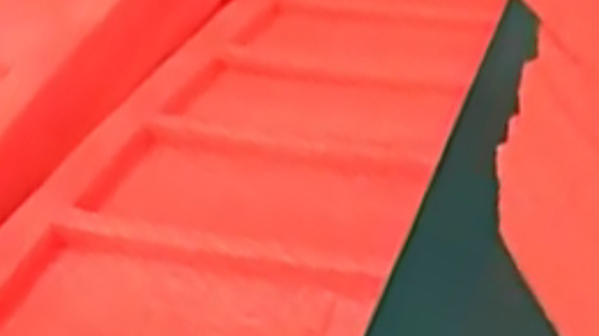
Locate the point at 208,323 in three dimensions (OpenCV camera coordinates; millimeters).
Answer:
(-39, 66, 566)

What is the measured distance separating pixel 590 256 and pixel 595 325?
0.024 m

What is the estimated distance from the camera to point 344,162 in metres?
0.677

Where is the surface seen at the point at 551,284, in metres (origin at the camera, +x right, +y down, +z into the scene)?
(0.090, 0.041, 0.460)

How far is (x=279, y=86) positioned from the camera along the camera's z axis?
781 mm

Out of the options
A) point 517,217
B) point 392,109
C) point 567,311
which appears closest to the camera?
point 567,311

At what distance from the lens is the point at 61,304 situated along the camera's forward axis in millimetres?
569

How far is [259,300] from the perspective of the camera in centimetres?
57.7

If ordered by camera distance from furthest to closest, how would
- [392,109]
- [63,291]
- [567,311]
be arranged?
[392,109]
[63,291]
[567,311]

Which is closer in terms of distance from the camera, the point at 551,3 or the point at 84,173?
the point at 551,3

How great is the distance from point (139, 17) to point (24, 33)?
94 mm

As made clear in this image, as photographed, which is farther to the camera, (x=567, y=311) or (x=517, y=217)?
(x=517, y=217)

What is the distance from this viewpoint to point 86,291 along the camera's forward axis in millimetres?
576

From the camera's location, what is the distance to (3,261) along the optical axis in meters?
0.596

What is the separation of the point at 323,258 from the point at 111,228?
0.101 metres

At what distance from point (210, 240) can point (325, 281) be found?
59mm

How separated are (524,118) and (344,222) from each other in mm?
158

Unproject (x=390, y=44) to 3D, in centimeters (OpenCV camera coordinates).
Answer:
(5.8, -7.9, 84.2)

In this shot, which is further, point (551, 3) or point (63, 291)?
point (63, 291)

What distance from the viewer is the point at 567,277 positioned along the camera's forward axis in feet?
1.457

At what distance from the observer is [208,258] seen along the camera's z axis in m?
0.593

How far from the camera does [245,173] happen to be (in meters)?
0.680

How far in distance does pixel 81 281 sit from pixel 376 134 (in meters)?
0.208
